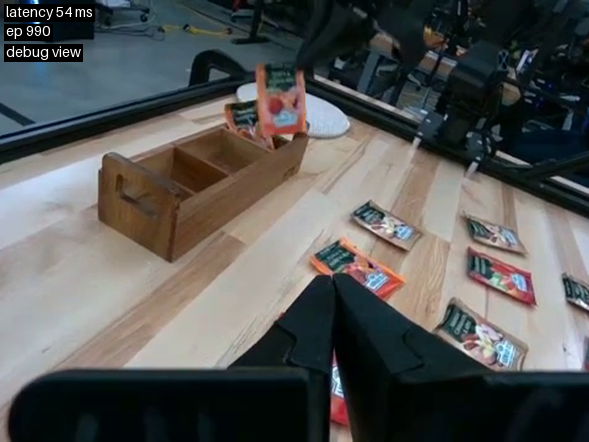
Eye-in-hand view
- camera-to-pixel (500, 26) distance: 0.601 meters.
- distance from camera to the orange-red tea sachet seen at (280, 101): 0.427 meters.
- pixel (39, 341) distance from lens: 0.235 meters.
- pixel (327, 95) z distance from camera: 0.776 meters.
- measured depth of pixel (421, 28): 0.364 meters.
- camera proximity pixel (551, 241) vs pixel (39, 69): Pixel (551, 241).
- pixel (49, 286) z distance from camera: 0.268 meters.
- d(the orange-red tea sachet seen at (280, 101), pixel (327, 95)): 0.376 meters.
